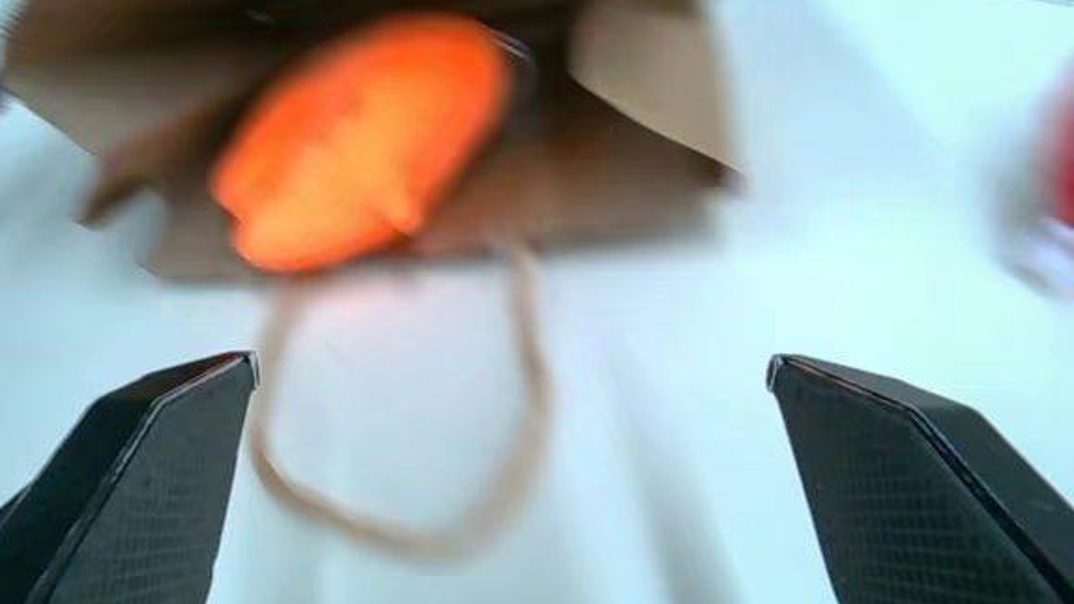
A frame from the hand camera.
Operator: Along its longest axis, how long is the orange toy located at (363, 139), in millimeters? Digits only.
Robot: 112
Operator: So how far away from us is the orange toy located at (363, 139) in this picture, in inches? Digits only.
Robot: 9.1
